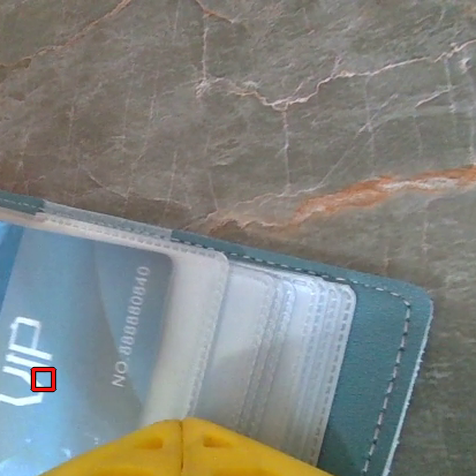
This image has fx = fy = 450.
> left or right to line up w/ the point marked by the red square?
left
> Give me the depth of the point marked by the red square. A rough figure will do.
Roughly 10cm.
